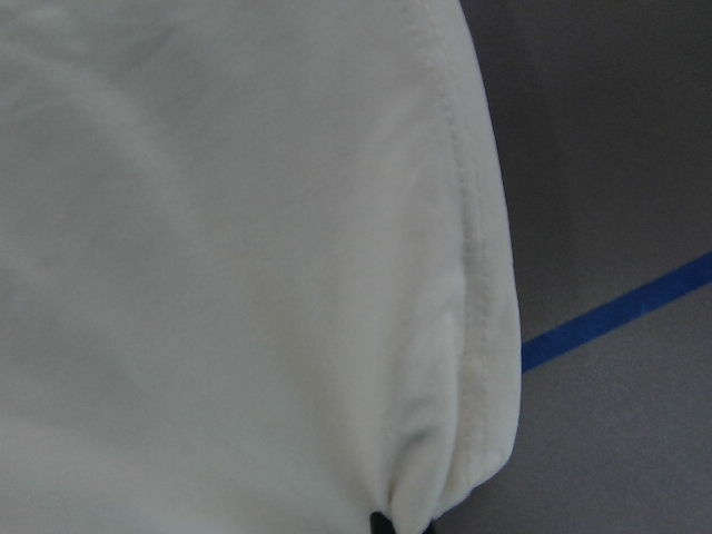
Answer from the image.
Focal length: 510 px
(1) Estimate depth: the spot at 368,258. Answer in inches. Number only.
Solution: 6.2
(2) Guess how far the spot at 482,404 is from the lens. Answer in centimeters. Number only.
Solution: 14.6
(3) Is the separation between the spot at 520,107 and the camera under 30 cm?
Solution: Yes.
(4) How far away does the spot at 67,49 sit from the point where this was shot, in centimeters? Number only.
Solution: 15.5
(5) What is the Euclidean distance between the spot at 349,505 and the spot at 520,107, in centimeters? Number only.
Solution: 13.2
